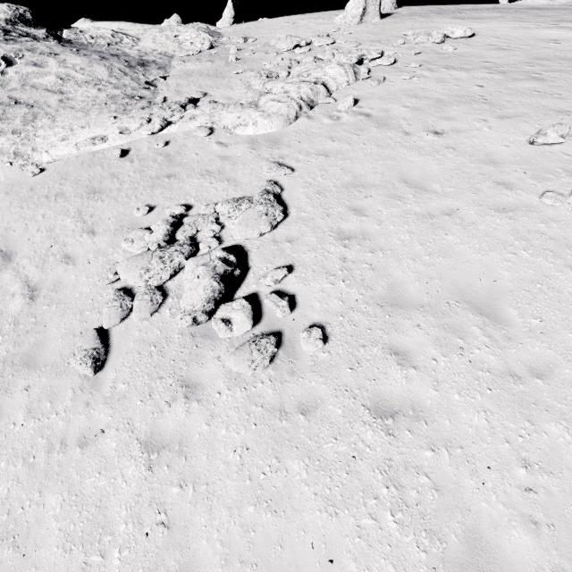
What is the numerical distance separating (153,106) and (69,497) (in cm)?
1621

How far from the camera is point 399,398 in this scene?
16.9 feet

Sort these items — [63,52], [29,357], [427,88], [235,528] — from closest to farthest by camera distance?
[235,528]
[29,357]
[427,88]
[63,52]

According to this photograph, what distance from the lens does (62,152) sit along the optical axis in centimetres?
1225

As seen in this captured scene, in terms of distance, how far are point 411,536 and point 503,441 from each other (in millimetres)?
2087

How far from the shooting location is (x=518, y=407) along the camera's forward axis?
484 cm

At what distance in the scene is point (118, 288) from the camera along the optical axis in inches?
294

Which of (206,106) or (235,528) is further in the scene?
(206,106)

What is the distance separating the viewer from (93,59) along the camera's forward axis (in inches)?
664

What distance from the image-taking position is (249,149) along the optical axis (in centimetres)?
1093

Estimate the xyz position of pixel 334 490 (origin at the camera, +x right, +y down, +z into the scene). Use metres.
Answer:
(0.77, 3.23, 4.52)

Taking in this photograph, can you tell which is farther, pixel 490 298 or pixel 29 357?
pixel 29 357

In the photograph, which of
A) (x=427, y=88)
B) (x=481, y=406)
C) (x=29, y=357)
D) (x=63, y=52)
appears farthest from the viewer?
(x=63, y=52)

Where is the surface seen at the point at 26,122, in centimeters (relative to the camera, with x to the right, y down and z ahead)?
(-1149, -722, 1266)

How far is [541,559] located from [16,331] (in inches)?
429

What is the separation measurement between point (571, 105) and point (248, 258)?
12.6 metres

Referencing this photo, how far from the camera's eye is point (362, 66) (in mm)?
14562

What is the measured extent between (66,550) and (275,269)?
611 cm

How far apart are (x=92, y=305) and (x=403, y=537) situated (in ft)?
26.1

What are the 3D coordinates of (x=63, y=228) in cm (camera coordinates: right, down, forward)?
(-724, -187, 929)

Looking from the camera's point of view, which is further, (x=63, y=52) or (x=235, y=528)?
(x=63, y=52)

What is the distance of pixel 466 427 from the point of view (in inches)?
188

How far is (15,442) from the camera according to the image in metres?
5.55
